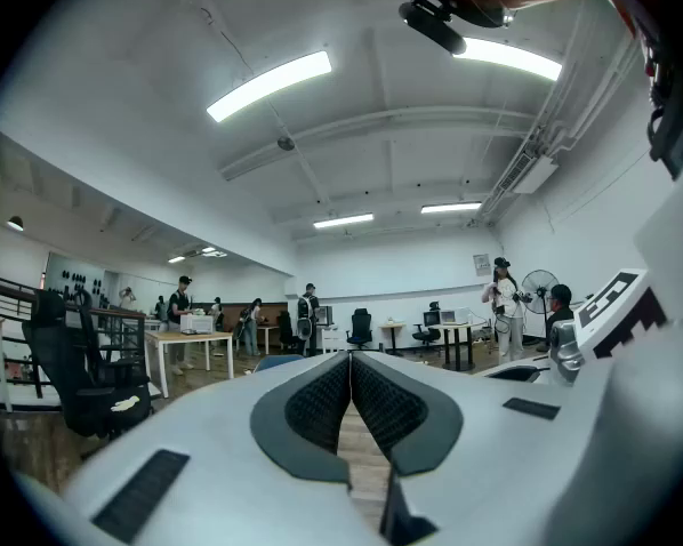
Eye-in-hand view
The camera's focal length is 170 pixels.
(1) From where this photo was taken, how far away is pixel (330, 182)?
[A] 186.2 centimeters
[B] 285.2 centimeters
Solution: B
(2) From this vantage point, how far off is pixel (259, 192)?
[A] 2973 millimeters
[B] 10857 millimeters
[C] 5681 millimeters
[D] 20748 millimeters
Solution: A
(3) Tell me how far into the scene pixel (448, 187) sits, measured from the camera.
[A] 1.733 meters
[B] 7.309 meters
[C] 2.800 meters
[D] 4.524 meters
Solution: C
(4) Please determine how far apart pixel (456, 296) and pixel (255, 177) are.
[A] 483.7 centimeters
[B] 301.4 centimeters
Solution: A
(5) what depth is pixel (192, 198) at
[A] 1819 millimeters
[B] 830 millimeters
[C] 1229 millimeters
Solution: A
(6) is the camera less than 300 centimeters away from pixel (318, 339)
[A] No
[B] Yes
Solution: A
